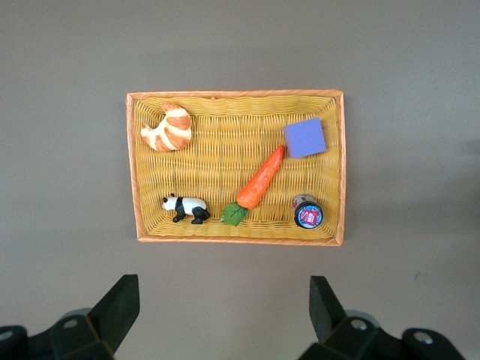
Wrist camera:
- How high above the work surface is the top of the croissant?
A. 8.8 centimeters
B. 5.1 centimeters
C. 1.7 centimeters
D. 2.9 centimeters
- B
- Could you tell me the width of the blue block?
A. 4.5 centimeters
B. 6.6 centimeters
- B
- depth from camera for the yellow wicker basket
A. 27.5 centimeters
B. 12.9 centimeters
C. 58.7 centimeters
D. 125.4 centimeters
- C
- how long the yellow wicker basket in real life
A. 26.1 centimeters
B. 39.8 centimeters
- B
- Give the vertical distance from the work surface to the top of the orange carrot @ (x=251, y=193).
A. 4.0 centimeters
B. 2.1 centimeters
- A
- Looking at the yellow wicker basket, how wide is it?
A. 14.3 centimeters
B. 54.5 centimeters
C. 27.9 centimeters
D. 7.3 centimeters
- C
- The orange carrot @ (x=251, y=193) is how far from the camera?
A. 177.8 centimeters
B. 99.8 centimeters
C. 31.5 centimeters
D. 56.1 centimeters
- D
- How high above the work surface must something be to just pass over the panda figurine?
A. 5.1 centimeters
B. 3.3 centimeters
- B
